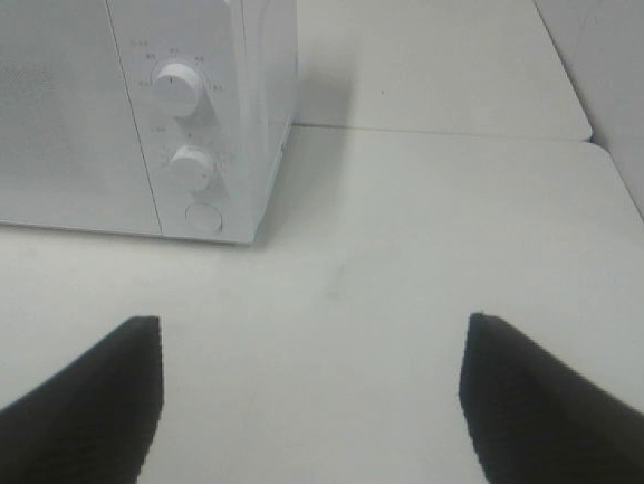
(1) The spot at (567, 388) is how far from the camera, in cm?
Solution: 9 cm or so.
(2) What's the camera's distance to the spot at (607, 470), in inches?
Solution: The camera is 3 in from the spot at (607, 470).
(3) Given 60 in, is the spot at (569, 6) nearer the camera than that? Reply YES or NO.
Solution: YES
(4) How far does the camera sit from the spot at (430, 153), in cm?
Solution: Its depth is about 68 cm.
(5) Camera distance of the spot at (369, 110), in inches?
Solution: The spot at (369, 110) sits about 29 in away.
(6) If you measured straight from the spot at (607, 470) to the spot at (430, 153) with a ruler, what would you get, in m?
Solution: I'd say 0.64 m.
